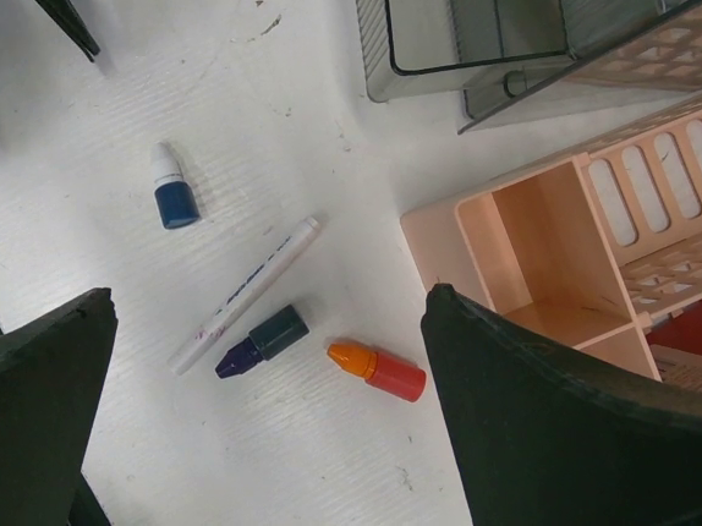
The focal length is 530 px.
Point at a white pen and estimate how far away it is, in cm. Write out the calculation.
Pixel: (263, 275)
Edges: (172, 370), (317, 221)
Span in the image = √((317 − 172)² + (370 − 221)²) = 208 px
True span ≈ 12.3 cm
Distance = focal length × true span / span in the image = 530 × 12.3 / 208 = 31.3 cm
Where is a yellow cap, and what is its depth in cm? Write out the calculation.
Pixel: (354, 357)
Edges: (329, 348), (376, 368)
Span in the image = √((376 − 329)² + (368 − 348)²) = 51 px
True span ≈ 2.9 cm
Distance = focal length × true span / span in the image = 530 × 2.9 / 51 = 30.1 cm
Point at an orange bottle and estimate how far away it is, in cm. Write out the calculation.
Pixel: (389, 373)
Edges: (330, 348), (423, 388)
Span in the image = √((423 − 330)² + (388 − 348)²) = 101 px
True span ≈ 5.9 cm
Distance = focal length × true span / span in the image = 530 × 5.9 / 101 = 31.0 cm
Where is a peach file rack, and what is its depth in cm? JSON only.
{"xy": [602, 237], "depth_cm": 24.5}
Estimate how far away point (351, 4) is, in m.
0.33
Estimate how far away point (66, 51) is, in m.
0.32
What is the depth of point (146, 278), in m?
0.32
